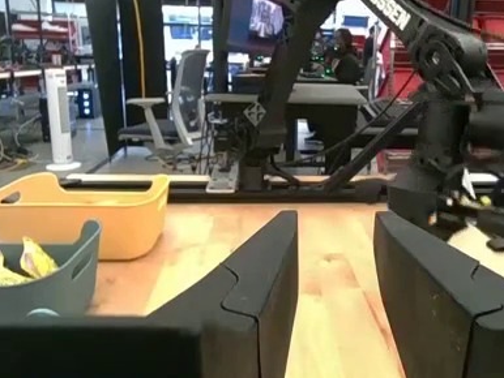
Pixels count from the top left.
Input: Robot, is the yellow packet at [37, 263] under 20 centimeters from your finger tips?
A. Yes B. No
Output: B. No
